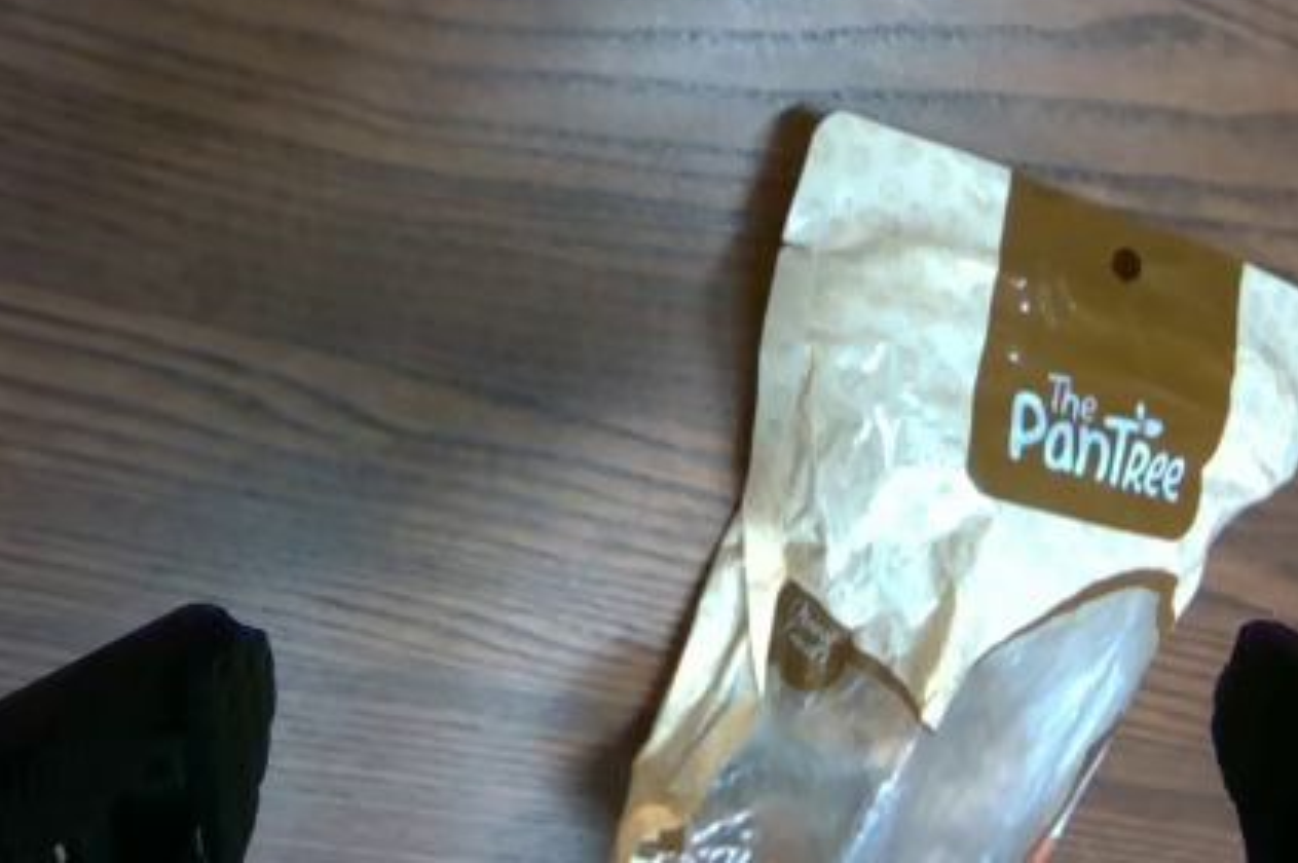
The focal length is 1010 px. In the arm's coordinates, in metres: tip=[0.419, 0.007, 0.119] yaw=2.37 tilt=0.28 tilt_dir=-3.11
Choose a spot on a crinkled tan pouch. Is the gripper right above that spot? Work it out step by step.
Crinkled tan pouch: pixel (1043, 374)
Spot straight below the gripper: (613, 321)
Gap right in the image ~ 0.083 m
Gap up in the image ~ -0.006 m
Image right, in the arm's axes = (cos(yaw), sin(yaw)) = (cos(2.37), sin(2.37)) = (-0.717, 0.697)
Image up, in the arm's axes = (-sin(yaw), cos(yaw)) = (-0.697, -0.717)
Move = gap right * image right + gap up * image up = 0.083 * (-0.717, 0.697) + (-0.006) * (-0.697, -0.717) = (-0.055, 0.062) m
Target = tip + move = (0.419, 0.007) + (-0.055, 0.062) = (0.364, 0.069) m
Length of the move = sqrt((-0.055)**2 + 0.062**2) = 0.083 m
Lined up (within 0.02 m)? 0.083 >= 0.02, so no
